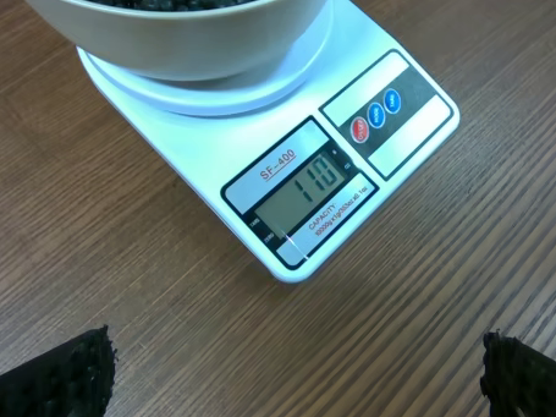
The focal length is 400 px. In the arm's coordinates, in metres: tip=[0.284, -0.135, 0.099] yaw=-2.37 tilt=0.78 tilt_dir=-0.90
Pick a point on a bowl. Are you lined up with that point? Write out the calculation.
Bowl: at (187, 45)
Going straight down, the gripper lands at: (282, 348)
Gap right in the picture ≈ -0.043 m
Gap up in the picture ≈ 0.106 m
Picture right, in the arm's axes = (cos(yaw), sin(yaw)) = (cos(-2.37), sin(-2.37)) = (-0.717, -0.697)
Picture up, in the arm's axes = (-sin(yaw), cos(yaw)) = (0.697, -0.717)
Move = gap right × picture right + gap up × picture up = -0.043 × (-0.717, -0.697) + 0.106 × (0.697, -0.717) = (0.105, -0.046) m
Target = tip + move = (0.284, -0.135) + (0.105, -0.046) = (0.389, -0.181) m
Length of the move = √(0.105² + (-0.046)²) = 0.115 m
Lined up (within 0.02 m)? 0.115 ≥ 0.02, so no
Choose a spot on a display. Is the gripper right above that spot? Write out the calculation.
Display: at (320, 177)
Going straight down, the gripper lands at: (282, 348)
Gap right in the picture ≈ 0.016 m
Gap up in the picture ≈ 0.087 m
Picture right, in the arm's axes = (cos(yaw), sin(yaw)) = (cos(-2.37), sin(-2.37)) = (-0.717, -0.697)
Picture up, in the arm's axes = (-sin(yaw), cos(yaw)) = (0.697, -0.717)
Move = gap right × picture right + gap up × picture up = 0.016 × (-0.717, -0.697) + 0.087 × (0.697, -0.717) = (0.049, -0.074) m
Target = tip + move = (0.284, -0.135) + (0.049, -0.074) = (0.333, -0.209) m
Length of the move = √(0.049² + (-0.074)²) = 0.089 m
Lined up (within 0.02 m)? 0.089 ≥ 0.02, so no
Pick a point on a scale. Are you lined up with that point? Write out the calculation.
Scale: at (293, 140)
Going straight down, the gripper lands at: (282, 348)
Gap right in the picture ≈ 0.001 m
Gap up in the picture ≈ 0.106 m
Picture right, in the arm's axes = (cos(yaw), sin(yaw)) = (cos(-2.37), sin(-2.37)) = (-0.717, -0.697)
Picture up, in the arm's axes = (-sin(yaw), cos(yaw)) = (0.697, -0.717)
Move = gap right × picture right + gap up × picture up = 0.001 × (-0.717, -0.697) + 0.106 × (0.697, -0.717) = (0.073, -0.077) m
Target = tip + move = (0.284, -0.135) + (0.073, -0.077) = (0.357, -0.212) m
Length of the move = √(0.073² + (-0.077)²) = 0.106 m
Lined up (within 0.02 m)? 0.106 ≥ 0.02, so no
